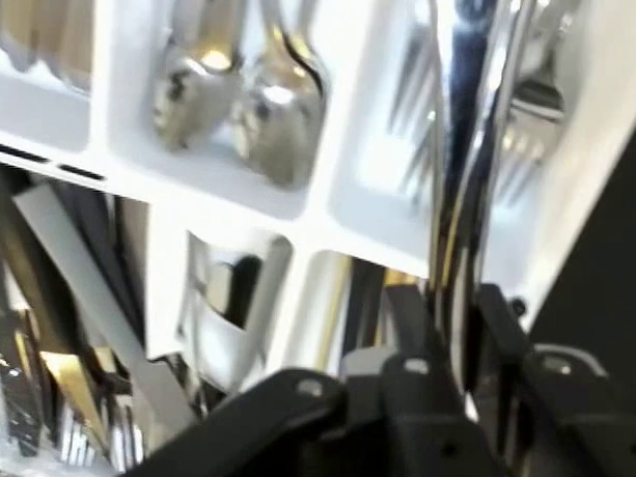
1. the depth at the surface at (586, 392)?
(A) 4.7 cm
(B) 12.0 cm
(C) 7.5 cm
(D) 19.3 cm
B
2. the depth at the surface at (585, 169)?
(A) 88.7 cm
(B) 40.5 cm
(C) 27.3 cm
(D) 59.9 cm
C
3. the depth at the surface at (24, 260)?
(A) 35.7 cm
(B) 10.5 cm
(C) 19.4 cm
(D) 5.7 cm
A
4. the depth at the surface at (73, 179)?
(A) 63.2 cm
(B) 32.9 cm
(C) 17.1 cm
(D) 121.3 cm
B
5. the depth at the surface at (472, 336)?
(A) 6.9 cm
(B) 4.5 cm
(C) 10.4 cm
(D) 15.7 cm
D
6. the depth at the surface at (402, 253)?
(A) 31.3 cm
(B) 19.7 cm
A
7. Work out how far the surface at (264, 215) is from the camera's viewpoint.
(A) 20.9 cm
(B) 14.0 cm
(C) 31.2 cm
C
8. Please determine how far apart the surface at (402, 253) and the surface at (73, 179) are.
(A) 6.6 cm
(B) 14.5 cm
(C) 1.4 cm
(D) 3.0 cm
B
